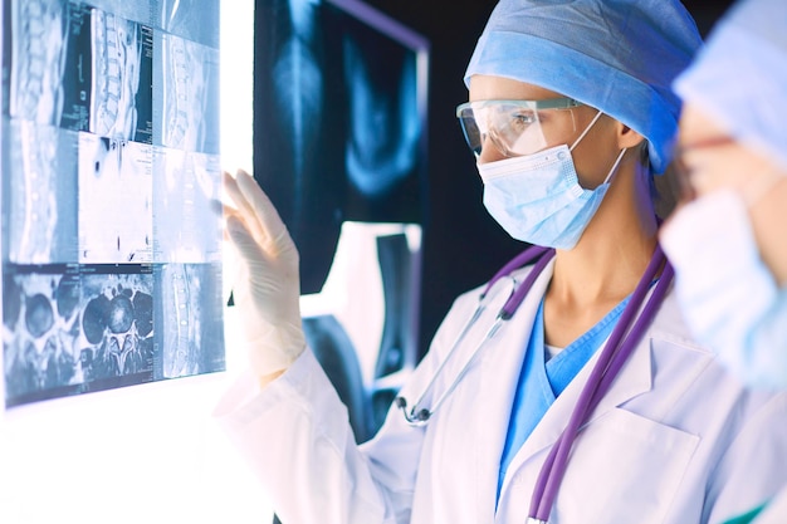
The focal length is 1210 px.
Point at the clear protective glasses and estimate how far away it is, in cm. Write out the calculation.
Position in the image: (517, 125)
Endpoints: (462, 127), (573, 122)
Apparent span = sqrt((573 - 462)^2 + (127 - 122)^2) = 111 px
Actual span ≈ 10.8 cm
Distance = focal length * actual span / apparent span = 1210 * 10.8 / 111 = 117.7 cm
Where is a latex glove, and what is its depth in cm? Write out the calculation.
Position in the image: (264, 278)
Endpoints: (244, 172), (279, 371)
Apparent span = sqrt((279 - 244)^2 + (371 - 172)^2) = 202 px
Actual span ≈ 19.6 cm
Distance = focal length * actual span / apparent span = 1210 * 19.6 / 202 = 117.4 cm
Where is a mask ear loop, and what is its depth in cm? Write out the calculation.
Position in the image: (616, 160)
Endpoints: (587, 125), (615, 171)
Apparent span = sqrt((615 - 587)^2 + (171 - 125)^2) = 54 px
Actual span ≈ 5.3 cm
Distance = focal length * actual span / apparent span = 1210 * 5.3 / 54 = 118.8 cm
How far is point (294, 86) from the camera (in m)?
1.308
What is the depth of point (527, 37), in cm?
117.5
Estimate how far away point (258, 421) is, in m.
1.174
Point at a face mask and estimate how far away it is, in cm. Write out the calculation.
Position in the image: (542, 196)
Endpoints: (484, 194), (602, 197)
Apparent span = sqrt((602 - 484)^2 + (197 - 194)^2) = 118 px
Actual span ≈ 11.4 cm
Distance = focal length * actual span / apparent span = 1210 * 11.4 / 118 = 116.9 cm
